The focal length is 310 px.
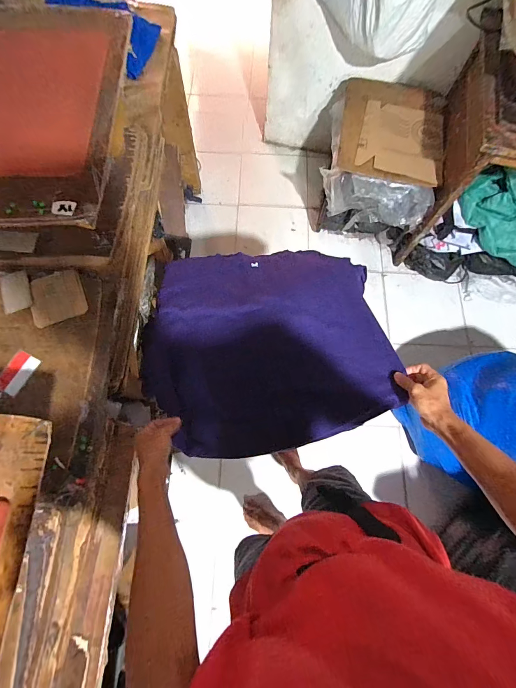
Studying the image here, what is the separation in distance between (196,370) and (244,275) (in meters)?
0.25

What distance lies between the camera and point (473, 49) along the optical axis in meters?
1.33

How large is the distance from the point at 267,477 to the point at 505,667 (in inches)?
49.35

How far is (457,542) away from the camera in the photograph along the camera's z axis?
1.20 meters

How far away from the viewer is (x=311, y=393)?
67.4cm

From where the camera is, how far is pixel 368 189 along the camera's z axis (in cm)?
138.0

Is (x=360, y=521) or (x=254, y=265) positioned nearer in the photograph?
(x=360, y=521)

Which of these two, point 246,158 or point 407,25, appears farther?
point 246,158

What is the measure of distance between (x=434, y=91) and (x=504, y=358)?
54.72 inches

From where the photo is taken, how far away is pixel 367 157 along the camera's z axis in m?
1.35

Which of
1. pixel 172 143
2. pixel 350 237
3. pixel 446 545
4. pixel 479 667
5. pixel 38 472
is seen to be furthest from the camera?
pixel 350 237

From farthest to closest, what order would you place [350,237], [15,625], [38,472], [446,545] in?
[350,237]
[446,545]
[15,625]
[38,472]

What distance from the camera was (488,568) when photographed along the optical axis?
1074 mm

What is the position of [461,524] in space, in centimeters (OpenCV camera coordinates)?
(78.7, 69.9, 121.0)

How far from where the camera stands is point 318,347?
667mm

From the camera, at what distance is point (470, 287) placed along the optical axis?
1676 mm

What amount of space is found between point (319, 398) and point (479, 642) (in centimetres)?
48.4

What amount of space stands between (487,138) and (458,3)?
0.76m

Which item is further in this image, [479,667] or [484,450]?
[484,450]

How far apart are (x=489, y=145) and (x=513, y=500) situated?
3.722ft

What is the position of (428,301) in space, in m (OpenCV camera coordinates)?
(0.925, -0.229, 1.697)

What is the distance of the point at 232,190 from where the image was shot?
1.90m

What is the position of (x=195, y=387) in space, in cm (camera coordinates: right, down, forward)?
(-13.6, 9.5, 67.8)
